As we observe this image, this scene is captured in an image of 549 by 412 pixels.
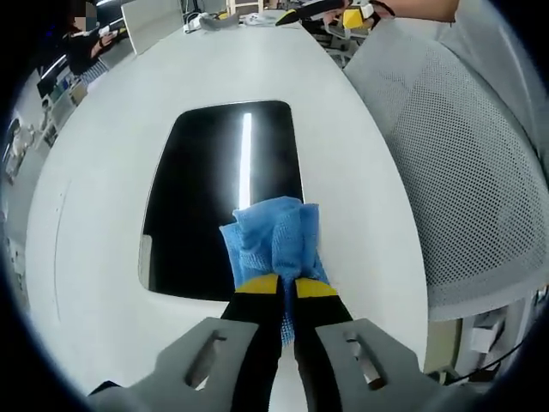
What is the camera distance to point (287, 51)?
1.031 ft

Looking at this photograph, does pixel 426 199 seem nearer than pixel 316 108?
Yes

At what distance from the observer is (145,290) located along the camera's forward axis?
12.2 centimetres

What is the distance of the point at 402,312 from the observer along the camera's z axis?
0.388ft

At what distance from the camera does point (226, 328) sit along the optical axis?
6.0 cm

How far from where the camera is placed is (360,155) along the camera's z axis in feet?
0.606

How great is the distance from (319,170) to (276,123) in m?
0.079

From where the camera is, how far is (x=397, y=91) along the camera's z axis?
182 millimetres

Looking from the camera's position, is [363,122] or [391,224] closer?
[391,224]

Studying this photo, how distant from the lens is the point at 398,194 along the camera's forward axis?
0.166 meters

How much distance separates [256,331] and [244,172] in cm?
13.9

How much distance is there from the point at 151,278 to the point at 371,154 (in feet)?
0.863

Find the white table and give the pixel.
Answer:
(103, 172)

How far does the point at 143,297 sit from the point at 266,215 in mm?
148

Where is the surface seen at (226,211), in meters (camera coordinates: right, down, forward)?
(-0.048, 0.008, 0.154)

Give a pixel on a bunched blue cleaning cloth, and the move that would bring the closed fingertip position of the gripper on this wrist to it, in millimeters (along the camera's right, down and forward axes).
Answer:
(273, 239), offset (-3, -26, -3)

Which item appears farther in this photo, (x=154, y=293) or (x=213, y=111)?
(x=213, y=111)

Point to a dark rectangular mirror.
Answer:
(219, 189)

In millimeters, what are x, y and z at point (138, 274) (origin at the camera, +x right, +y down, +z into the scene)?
(-141, 71, 127)

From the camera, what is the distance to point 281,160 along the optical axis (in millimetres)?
177
